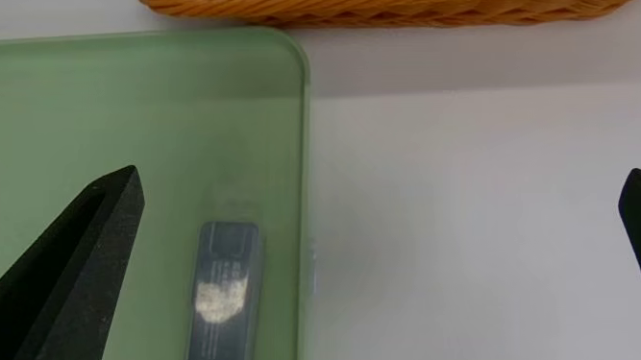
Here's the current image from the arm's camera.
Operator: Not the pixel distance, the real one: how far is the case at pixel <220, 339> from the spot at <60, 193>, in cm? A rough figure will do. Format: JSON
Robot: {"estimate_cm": 14}
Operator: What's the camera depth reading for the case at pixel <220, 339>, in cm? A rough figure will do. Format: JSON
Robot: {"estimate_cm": 32}
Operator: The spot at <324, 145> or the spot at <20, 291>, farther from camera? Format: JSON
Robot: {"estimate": "spot at <324, 145>"}
